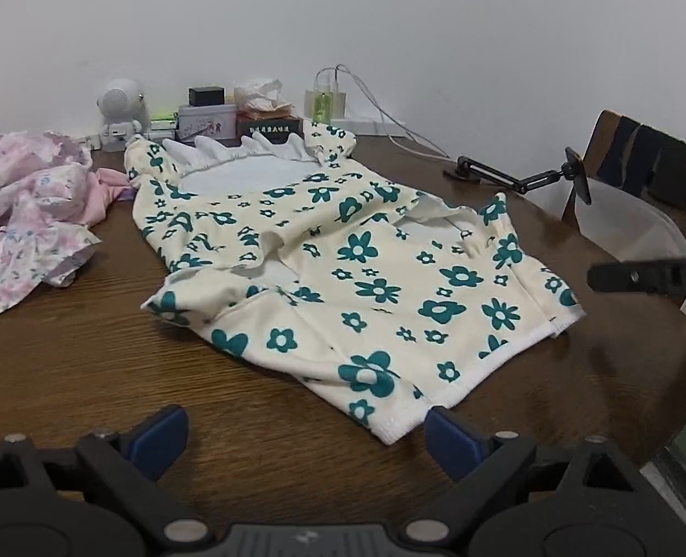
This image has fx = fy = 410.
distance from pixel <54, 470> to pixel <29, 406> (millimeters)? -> 138 millimeters
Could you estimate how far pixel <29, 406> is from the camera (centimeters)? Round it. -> 16 centimeters
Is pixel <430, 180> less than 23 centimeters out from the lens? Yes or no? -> no
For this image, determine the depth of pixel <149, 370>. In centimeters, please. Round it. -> 20 centimeters
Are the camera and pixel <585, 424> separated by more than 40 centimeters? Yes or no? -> no
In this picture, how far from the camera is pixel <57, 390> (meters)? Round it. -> 0.18 meters
